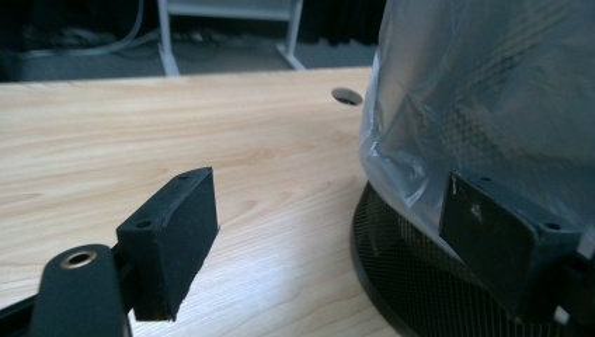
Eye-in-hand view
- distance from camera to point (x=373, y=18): 86.9 inches
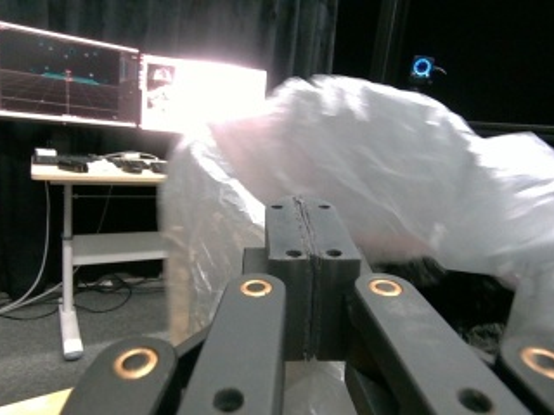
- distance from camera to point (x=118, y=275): 81.4 inches
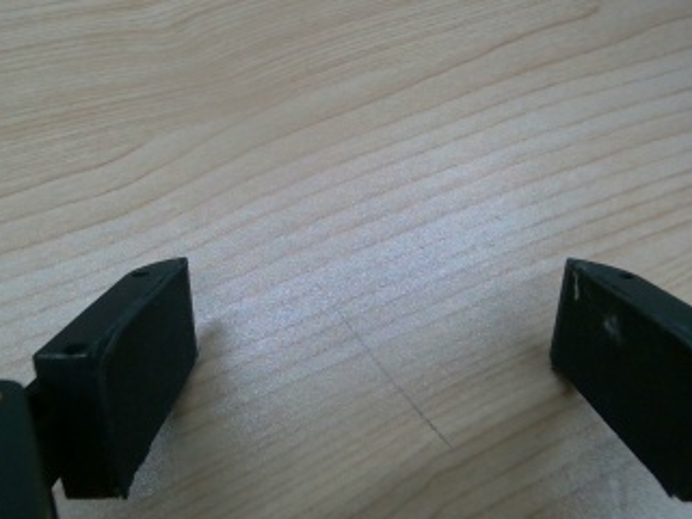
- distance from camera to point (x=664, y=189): 5.5 inches
